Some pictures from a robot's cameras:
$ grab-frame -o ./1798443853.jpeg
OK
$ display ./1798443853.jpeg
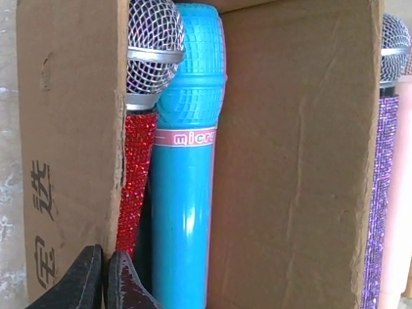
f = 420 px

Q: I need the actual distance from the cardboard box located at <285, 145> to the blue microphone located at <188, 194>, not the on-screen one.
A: about 0.061 m
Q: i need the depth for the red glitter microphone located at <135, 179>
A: about 0.211 m
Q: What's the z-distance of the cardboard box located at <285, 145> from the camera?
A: about 0.246 m
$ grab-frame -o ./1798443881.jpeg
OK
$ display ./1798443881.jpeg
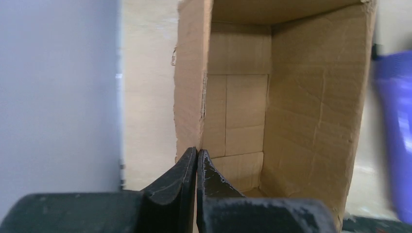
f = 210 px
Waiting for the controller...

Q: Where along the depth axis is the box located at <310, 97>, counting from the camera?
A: about 0.239 m
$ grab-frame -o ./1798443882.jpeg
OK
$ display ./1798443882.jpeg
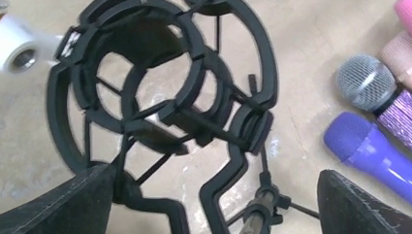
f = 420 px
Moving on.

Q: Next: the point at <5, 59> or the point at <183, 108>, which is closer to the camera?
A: the point at <183, 108>
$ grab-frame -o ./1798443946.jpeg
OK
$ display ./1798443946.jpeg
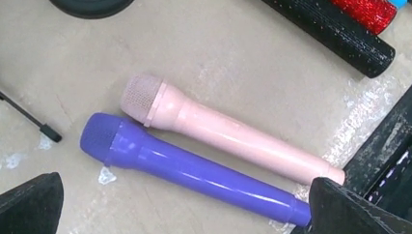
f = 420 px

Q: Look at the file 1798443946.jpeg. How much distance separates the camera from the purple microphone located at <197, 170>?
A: about 0.393 m
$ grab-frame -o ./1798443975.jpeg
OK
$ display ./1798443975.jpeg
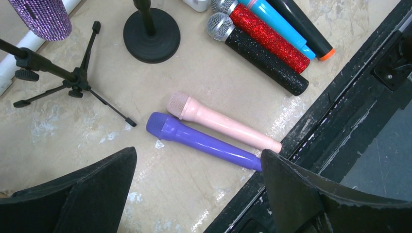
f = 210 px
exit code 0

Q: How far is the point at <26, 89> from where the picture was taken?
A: about 0.386 m
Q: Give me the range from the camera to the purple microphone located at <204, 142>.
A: about 0.384 m
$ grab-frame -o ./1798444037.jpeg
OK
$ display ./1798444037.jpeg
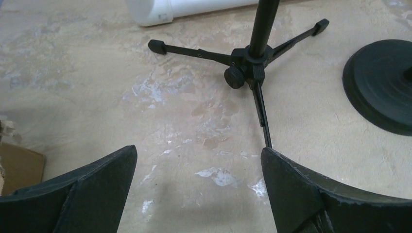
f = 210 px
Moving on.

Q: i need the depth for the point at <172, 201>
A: about 0.189 m
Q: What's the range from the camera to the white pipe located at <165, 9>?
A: about 0.248 m
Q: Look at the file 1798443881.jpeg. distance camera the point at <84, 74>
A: about 0.314 m
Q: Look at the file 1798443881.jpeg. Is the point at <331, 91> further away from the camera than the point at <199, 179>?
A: yes
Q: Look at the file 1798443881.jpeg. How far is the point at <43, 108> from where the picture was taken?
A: about 0.254 m
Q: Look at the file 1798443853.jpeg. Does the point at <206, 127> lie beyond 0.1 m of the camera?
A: yes
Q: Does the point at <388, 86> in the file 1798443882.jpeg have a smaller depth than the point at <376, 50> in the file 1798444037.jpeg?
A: no
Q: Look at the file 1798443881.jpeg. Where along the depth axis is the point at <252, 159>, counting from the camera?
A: about 0.317 m
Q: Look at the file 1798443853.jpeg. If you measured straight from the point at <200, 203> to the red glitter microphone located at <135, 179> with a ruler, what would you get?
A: about 0.045 m
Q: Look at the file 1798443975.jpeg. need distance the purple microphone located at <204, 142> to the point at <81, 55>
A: about 0.290 m
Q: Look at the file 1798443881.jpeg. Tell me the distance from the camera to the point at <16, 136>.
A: about 0.227 m
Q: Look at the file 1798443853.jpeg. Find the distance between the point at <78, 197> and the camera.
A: about 0.159 m
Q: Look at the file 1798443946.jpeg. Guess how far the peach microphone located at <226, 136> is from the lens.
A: about 0.399 m
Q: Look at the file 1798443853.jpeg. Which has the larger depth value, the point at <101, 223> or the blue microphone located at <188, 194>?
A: the blue microphone located at <188, 194>
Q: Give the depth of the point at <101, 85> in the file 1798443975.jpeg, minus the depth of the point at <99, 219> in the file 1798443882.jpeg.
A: 0.266 m
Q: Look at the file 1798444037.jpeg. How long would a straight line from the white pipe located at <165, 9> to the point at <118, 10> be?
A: about 0.081 m
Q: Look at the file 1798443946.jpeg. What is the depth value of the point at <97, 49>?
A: about 0.425 m
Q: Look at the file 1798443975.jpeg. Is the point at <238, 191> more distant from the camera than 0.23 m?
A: yes
